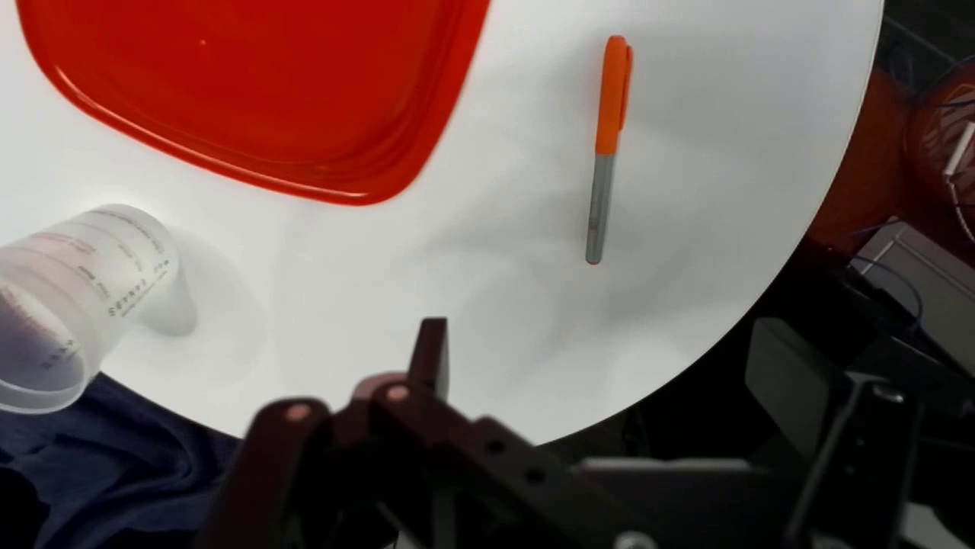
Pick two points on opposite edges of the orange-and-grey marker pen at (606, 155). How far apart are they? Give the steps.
Actual span ≈ 14.3 cm
Opposite edges: (595, 265), (620, 36)
Span in pixels = sqrt((620 - 595)^2 + (265 - 36)^2) = 230 px
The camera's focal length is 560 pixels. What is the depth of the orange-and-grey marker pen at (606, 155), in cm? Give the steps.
Distance = focal length * actual span / span in pixels = 560 * 14.3 / 230 = 34.8 cm
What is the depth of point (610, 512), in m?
0.07
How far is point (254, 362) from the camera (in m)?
0.44
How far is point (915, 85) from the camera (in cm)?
98.1
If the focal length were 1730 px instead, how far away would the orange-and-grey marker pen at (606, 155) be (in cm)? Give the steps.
Distance = focal length * actual span / span in pixels = 1730 * 14.3 / 230 = 107.6 cm
